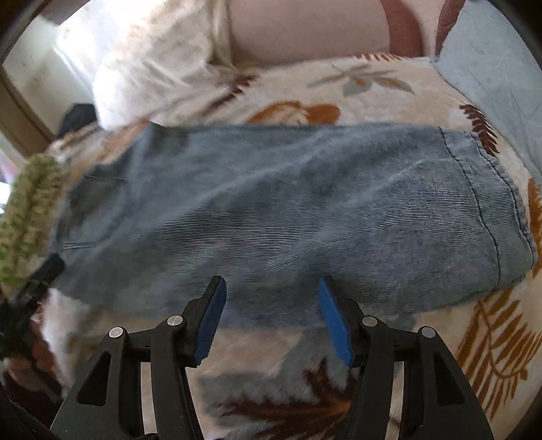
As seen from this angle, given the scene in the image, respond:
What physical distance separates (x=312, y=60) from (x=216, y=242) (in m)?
0.394

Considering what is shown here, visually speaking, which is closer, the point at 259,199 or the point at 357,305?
the point at 357,305

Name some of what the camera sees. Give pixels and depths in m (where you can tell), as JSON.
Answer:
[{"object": "pants", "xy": [288, 210], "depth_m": 0.154}, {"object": "pale blue quilt", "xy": [500, 60]}]

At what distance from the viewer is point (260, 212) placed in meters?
0.156

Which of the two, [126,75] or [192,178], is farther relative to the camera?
[126,75]

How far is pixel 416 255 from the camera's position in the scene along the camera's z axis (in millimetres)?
110

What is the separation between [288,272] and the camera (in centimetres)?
13.3

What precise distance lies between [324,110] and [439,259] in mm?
195

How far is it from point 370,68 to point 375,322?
1.262 ft

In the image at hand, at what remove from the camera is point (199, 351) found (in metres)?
0.064

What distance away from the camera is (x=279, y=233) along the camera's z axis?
0.483 ft

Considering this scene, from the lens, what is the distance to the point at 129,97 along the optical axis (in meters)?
0.310

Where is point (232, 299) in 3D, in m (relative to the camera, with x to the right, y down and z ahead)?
(-0.026, 0.053, 0.133)

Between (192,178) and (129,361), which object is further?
(192,178)

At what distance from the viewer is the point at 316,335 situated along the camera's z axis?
113 millimetres

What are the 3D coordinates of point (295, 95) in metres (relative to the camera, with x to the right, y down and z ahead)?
(0.033, -0.170, 0.249)

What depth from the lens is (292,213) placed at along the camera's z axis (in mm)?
152

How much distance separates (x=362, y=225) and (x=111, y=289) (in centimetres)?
23.0
